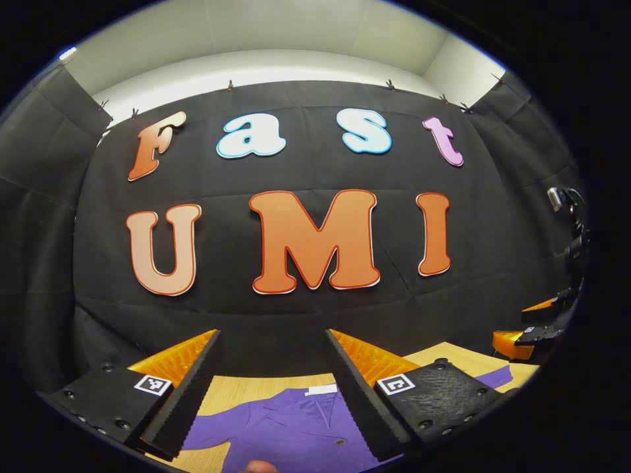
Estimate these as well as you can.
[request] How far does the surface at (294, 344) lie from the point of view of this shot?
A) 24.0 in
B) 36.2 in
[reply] A
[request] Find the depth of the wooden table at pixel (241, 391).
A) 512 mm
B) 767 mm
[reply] A
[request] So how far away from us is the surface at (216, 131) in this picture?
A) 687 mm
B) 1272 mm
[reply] A
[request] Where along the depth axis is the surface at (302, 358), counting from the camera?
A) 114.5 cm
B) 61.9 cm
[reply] B
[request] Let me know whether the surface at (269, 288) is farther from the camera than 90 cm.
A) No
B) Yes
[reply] A
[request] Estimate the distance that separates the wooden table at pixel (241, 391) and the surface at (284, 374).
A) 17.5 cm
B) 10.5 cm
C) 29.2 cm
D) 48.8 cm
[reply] A
